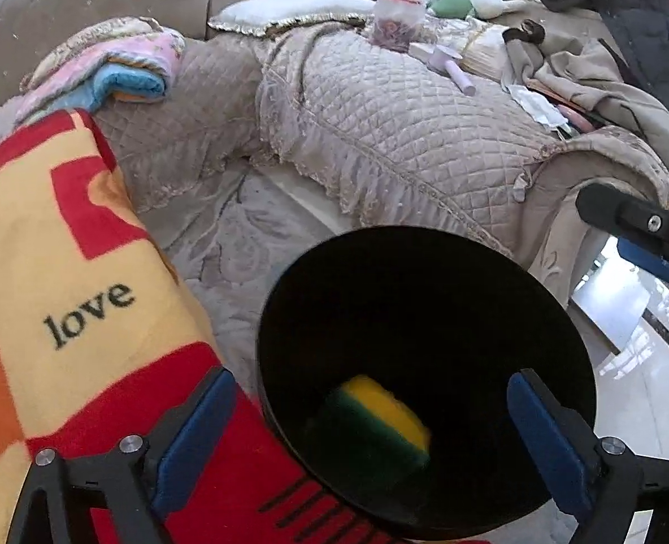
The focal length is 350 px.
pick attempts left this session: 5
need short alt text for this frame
Sponge inside a round black container near a sofa
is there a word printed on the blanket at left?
Yes, there is
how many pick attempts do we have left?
5 attempts
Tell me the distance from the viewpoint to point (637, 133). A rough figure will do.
489 millimetres
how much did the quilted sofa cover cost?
Can't tell the sofa cover's price from a photo.
